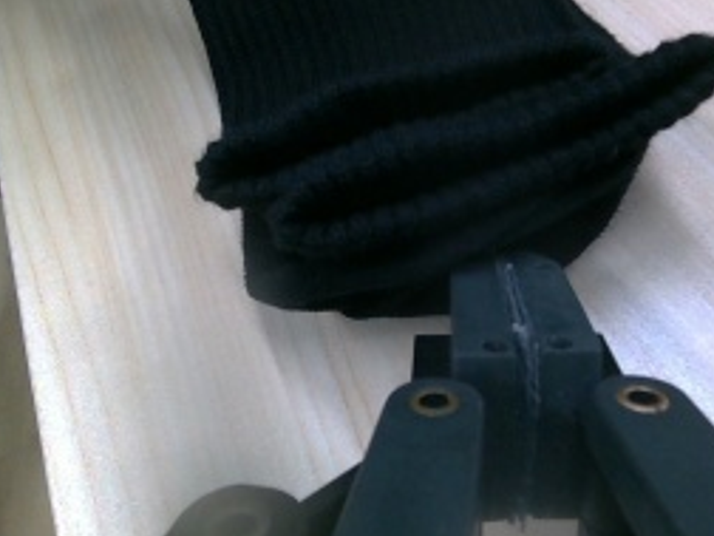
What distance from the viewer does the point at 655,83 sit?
0.083m

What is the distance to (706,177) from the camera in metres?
0.116

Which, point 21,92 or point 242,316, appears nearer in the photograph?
point 242,316

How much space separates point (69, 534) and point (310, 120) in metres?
0.092

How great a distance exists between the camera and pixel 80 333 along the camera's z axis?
0.150m

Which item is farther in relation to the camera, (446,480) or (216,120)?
(216,120)

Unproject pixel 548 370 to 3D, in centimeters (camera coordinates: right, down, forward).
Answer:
(2.3, 1.2, 7.1)

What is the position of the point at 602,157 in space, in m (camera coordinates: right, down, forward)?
(0.036, -0.016, 0.086)

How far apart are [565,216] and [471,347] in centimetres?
3.3

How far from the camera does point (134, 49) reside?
198mm

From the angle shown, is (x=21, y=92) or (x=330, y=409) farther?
(x=21, y=92)

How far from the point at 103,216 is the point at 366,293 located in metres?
0.095

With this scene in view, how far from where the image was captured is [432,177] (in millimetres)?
89

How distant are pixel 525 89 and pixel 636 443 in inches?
2.18

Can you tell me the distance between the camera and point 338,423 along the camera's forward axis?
118 millimetres

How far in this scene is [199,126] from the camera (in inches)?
6.74

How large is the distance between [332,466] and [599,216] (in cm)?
6.8

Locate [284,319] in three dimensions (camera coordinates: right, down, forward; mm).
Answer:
(-15, 11, 134)

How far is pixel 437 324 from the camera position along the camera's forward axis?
112mm

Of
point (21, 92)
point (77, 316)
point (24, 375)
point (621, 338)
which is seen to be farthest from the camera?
point (24, 375)

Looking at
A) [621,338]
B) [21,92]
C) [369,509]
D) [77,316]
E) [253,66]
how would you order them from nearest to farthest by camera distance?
[369,509] → [621,338] → [253,66] → [77,316] → [21,92]

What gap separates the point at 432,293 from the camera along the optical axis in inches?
3.94

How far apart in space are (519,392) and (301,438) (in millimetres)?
58
